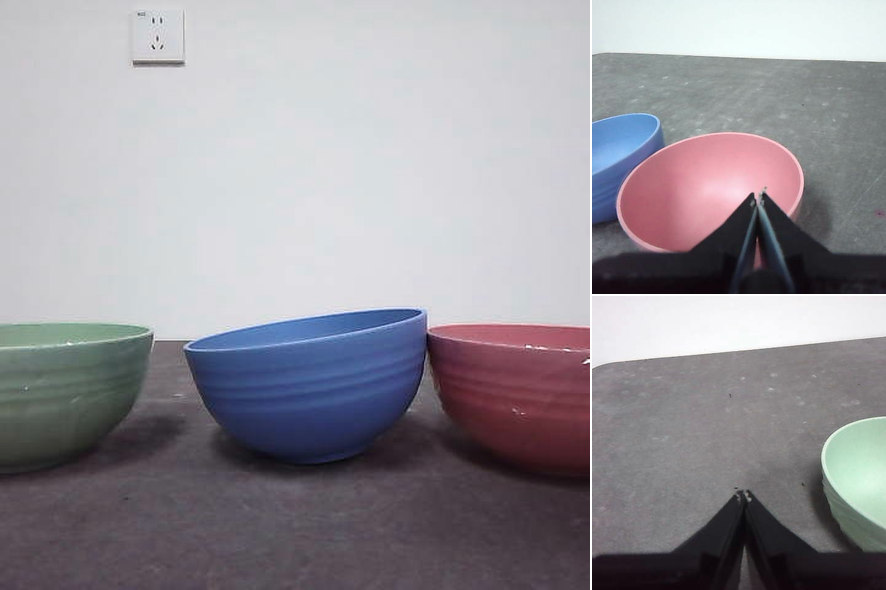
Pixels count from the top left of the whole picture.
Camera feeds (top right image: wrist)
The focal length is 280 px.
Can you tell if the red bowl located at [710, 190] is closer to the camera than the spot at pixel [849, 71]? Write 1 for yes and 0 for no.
1
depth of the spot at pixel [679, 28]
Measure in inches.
32.7 inches.
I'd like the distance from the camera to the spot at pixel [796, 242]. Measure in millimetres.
85 millimetres.
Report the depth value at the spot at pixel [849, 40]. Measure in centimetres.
67.5 centimetres.
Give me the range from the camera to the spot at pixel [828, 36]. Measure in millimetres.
688 millimetres.
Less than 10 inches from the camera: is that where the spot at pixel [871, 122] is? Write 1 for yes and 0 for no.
0
